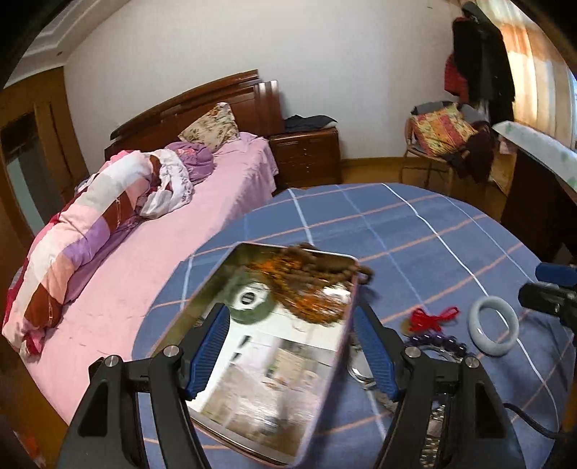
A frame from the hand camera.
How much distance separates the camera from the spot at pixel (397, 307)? ~21.4 cm
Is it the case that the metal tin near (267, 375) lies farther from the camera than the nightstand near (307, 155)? no
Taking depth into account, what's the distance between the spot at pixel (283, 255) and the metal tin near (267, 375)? ~12.4 cm
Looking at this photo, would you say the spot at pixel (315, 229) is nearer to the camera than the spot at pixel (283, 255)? no
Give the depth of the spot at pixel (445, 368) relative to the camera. ~6.1 cm
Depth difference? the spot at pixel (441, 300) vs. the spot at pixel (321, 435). ~7.2 cm
